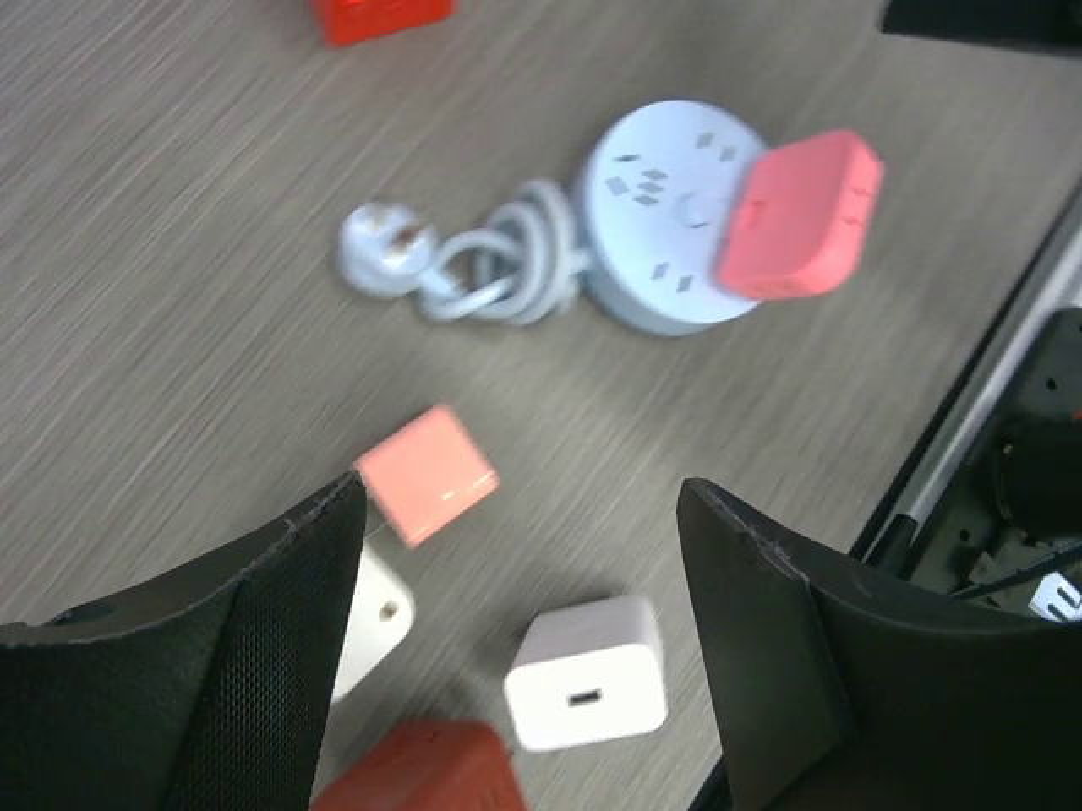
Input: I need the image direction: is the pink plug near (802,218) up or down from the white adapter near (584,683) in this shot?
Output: Up
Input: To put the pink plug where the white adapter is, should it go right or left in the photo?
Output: Left
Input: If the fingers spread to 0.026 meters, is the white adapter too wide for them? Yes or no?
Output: Yes
